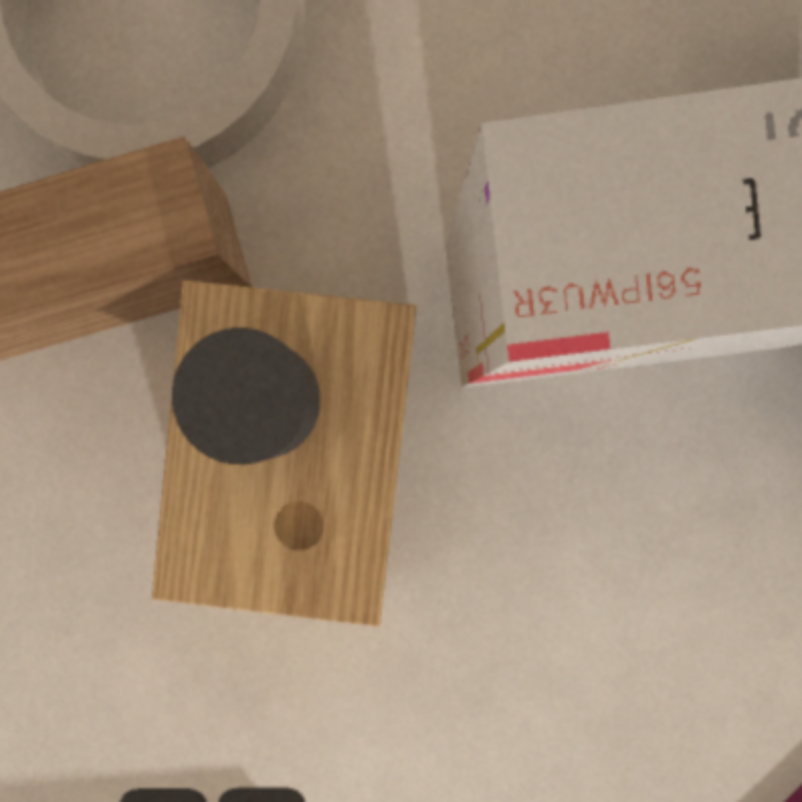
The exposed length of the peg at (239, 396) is 38 mm.
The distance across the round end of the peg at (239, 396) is 29 mm.
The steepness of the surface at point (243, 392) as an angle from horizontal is 0°.
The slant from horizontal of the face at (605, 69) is 0°.
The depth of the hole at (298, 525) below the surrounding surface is 4 mm.
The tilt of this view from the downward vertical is 1°.
